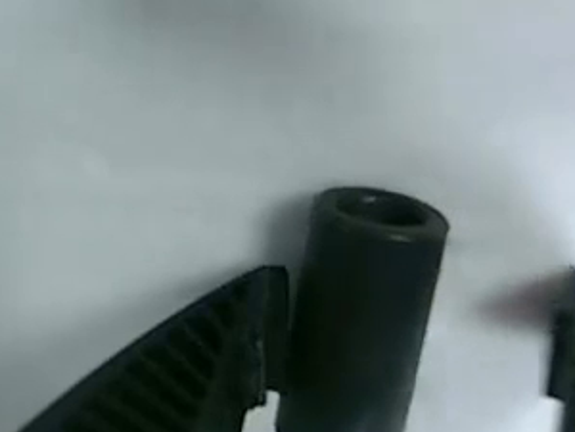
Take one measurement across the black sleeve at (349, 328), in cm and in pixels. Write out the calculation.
Real size: about 2.0 cm
Edges: (291, 317), (423, 344)
Size in the image = sqrt((423 - 291)^2 + (344 - 317)^2) = 135 px
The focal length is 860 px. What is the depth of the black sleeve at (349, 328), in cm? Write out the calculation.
Depth = focal length * real size / size in the image = 860 * 2.0 / 135 = 12.7 cm
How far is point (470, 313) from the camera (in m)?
0.132
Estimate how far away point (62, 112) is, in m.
0.121
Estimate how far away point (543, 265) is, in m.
0.129
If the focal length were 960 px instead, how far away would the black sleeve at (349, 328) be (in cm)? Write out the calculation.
Depth = focal length * real size / size in the image = 960 * 2.0 / 135 = 14.2 cm
